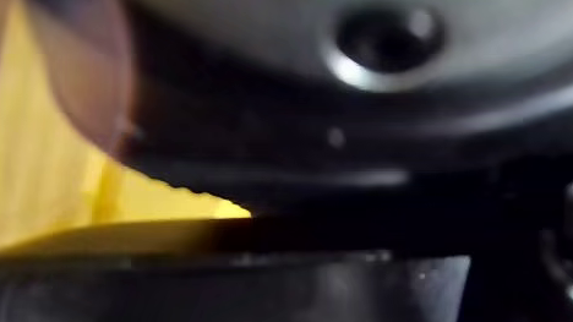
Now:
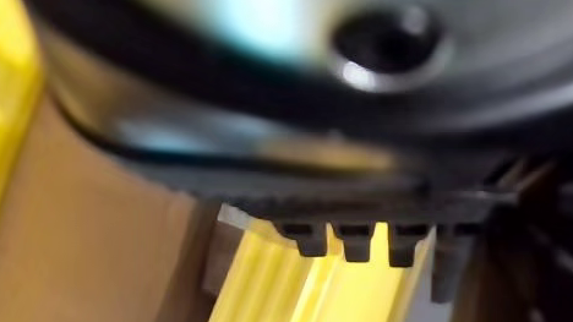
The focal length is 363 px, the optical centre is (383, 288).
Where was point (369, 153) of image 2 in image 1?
moved
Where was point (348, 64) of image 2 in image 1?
moved
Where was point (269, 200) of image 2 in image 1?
on the gripper
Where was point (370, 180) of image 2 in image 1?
on the gripper
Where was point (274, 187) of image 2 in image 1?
on the gripper
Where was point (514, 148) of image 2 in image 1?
on the gripper
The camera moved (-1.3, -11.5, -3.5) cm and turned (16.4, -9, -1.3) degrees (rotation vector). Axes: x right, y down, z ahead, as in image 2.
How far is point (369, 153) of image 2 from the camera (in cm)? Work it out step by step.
Same point in image 1: it moved, so can't triangulate
Depth ≈ 5.1 cm
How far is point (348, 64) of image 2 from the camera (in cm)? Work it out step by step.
Same point in image 1: it moved, so can't triangulate
Depth ≈ 4.5 cm
